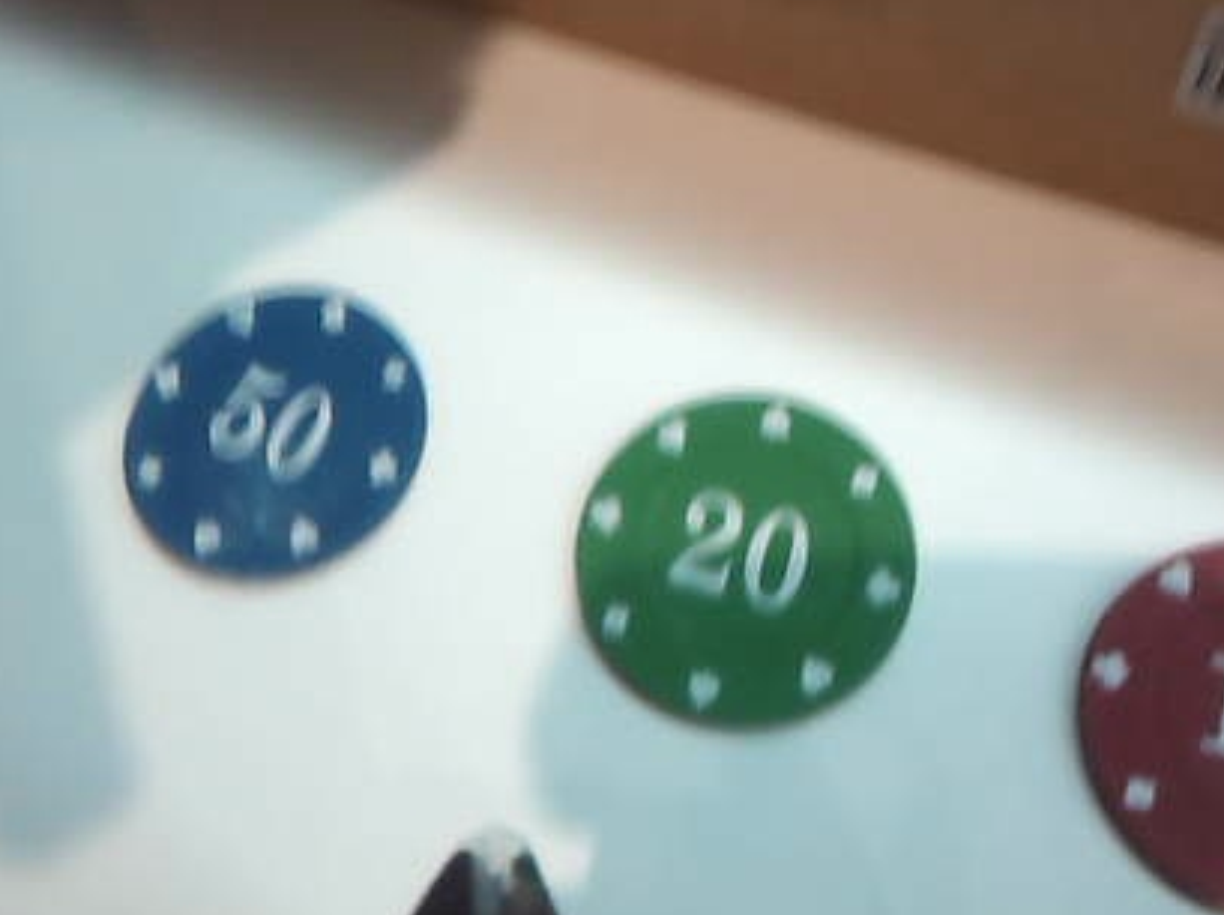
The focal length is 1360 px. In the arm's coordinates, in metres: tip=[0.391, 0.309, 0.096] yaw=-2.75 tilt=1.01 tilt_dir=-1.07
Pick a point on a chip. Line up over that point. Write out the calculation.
Chip: pixel (746, 563)
Spot straight below the gripper: (615, 901)
Error right in the picture ≈ 0.015 m
Error up in the picture ≈ 0.035 m
Picture right, in the arm's axes = (cos(yaw), sin(yaw)) = (cos(-2.75), sin(-2.75)) = (-0.924, -0.382)
Picture up, in the arm's axes = (-sin(yaw), cos(yaw)) = (0.382, -0.924)
Move = error right × picture right + error up × picture up = 0.015 × (-0.924, -0.382) + 0.035 × (0.382, -0.924) = (0.000, -0.038) m
New position = tip + move = (0.391, 0.309) + (0.000, -0.038) = (0.391, 0.271) m
Length of the move = √(0.000² + (-0.038)²) = 0.038 m
Lined up to begin with (within 0.02 m)? 0.038 ≥ 0.02, so no
